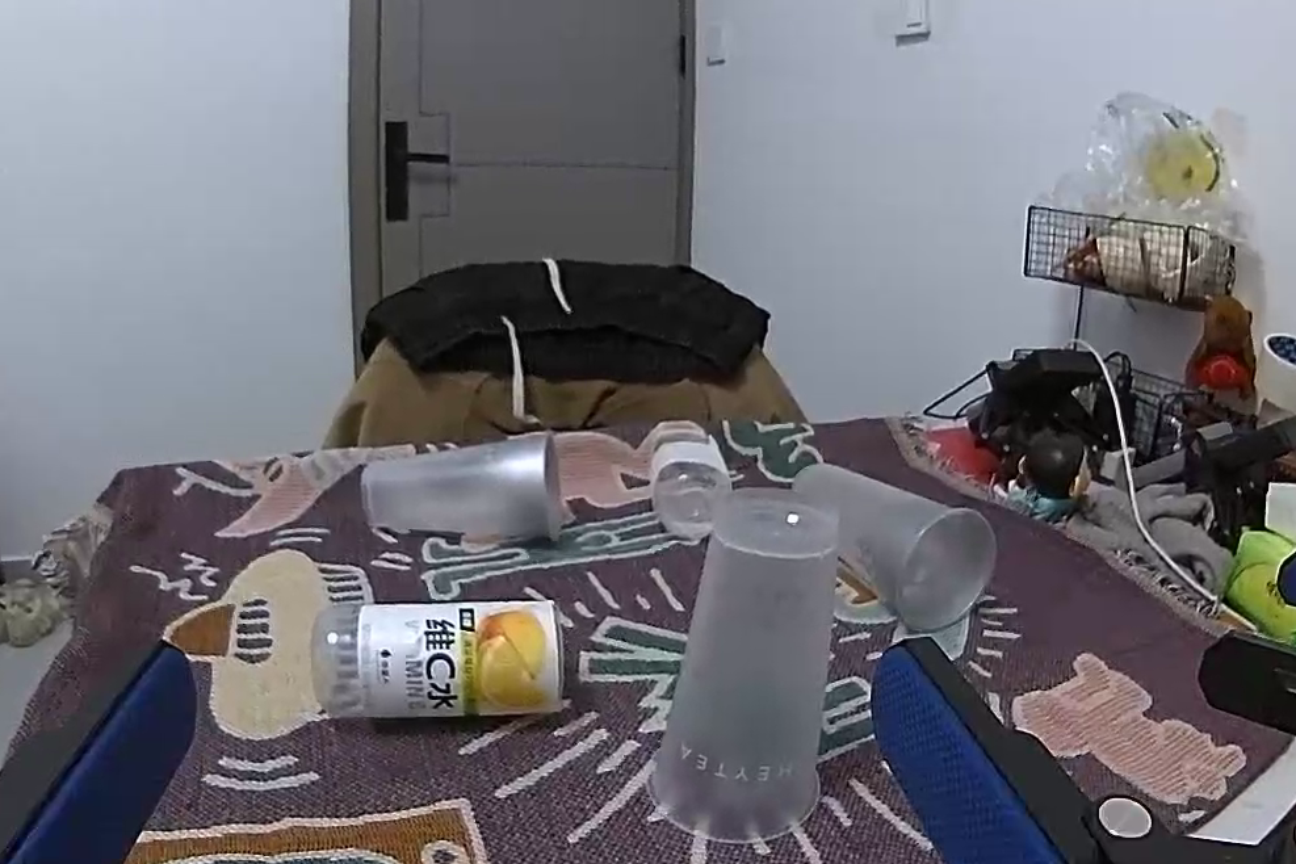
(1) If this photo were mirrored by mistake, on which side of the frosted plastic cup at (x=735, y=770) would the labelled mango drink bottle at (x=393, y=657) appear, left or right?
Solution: right
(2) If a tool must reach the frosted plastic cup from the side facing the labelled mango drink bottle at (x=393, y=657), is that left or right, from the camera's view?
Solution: left
